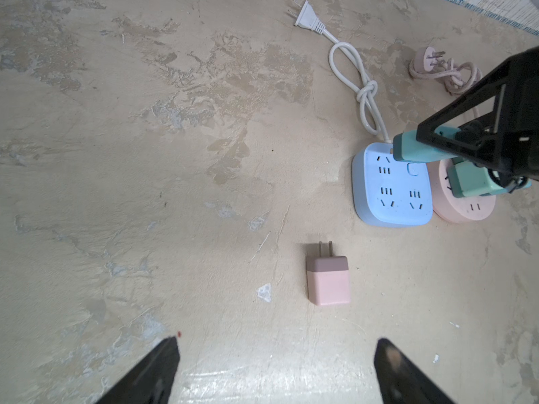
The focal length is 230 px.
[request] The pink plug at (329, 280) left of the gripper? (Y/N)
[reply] N.
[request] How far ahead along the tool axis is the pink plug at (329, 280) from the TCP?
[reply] 4.4 inches.
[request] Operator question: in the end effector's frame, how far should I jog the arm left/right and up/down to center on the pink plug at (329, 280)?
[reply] 2.2 inches right; 3.6 inches down.
